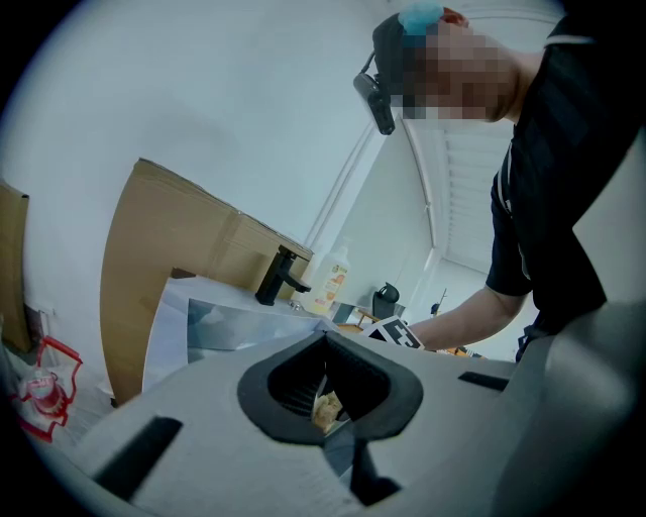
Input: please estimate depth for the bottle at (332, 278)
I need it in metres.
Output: Around 0.521 metres.
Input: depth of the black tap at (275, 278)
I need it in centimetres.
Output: I'd estimate 39.7 centimetres.
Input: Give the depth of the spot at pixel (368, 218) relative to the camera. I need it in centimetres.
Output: Depth: 116.9 centimetres.
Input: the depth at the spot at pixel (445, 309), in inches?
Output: 119.8 inches or so.
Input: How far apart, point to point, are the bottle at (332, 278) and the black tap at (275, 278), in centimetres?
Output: Straight line: 20.5 centimetres.
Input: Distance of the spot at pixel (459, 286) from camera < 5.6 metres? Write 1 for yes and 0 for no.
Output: 1
